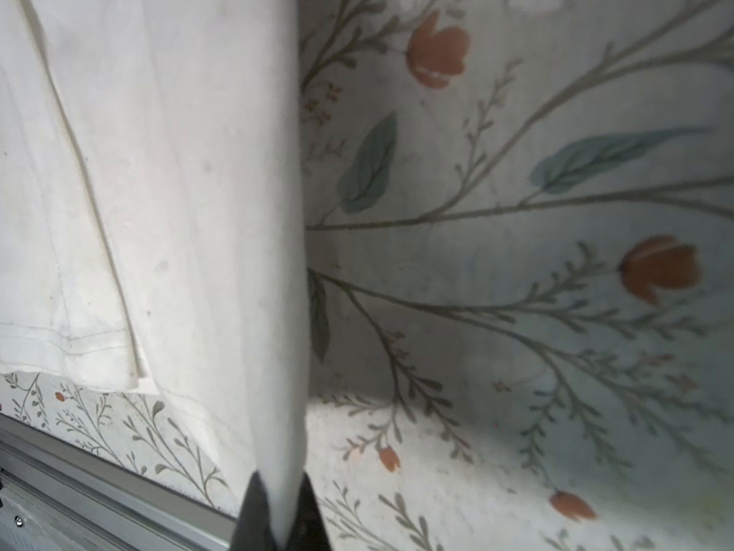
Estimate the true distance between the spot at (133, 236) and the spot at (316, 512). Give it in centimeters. about 9.3 centimeters
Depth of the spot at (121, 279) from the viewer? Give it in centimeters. about 12.5 centimeters
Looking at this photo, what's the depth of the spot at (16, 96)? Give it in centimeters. about 11.5 centimeters
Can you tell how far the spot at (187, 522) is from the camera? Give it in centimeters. about 17.8 centimeters
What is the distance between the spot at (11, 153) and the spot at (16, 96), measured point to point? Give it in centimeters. about 2.5 centimeters
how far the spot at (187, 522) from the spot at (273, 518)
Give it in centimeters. about 14.0 centimeters
